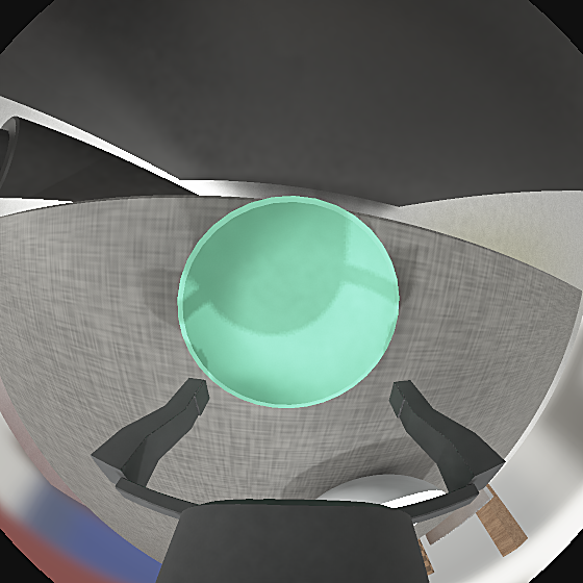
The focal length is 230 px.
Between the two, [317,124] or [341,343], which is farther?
[317,124]

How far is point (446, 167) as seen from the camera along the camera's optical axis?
40.0cm

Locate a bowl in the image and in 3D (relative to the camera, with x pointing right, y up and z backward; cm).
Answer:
(287, 302), at (-0.2, -0.7, -13.9)

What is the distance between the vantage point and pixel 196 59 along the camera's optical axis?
16.8 cm

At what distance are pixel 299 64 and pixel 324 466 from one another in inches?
17.81

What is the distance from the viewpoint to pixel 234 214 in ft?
0.34

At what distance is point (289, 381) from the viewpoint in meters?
0.14

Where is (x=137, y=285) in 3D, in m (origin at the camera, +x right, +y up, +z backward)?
(-0.102, 0.004, -0.133)

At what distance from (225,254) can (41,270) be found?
18.5 cm

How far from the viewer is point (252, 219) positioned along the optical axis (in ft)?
0.37

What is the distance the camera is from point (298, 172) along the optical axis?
0.71 metres

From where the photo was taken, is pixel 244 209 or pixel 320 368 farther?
pixel 320 368

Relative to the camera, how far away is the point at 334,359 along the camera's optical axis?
14.4 centimetres

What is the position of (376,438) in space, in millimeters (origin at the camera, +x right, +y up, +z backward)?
(81, -141, -183)

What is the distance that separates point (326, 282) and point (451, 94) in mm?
304

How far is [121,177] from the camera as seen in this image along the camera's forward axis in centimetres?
27.5

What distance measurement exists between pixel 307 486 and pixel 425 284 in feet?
0.79

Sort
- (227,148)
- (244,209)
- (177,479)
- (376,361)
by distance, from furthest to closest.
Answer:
(227,148) → (177,479) → (376,361) → (244,209)
